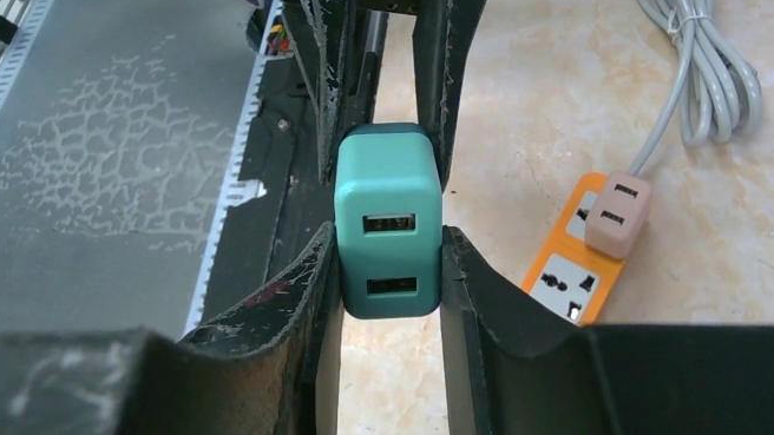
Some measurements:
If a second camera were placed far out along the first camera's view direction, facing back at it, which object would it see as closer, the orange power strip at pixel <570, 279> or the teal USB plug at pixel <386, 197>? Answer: the orange power strip
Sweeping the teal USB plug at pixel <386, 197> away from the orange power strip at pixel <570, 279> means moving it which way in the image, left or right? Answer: left
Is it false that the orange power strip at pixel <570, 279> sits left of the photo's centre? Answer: yes
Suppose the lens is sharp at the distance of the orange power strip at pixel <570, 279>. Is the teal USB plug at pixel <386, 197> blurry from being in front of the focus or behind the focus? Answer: in front of the focus
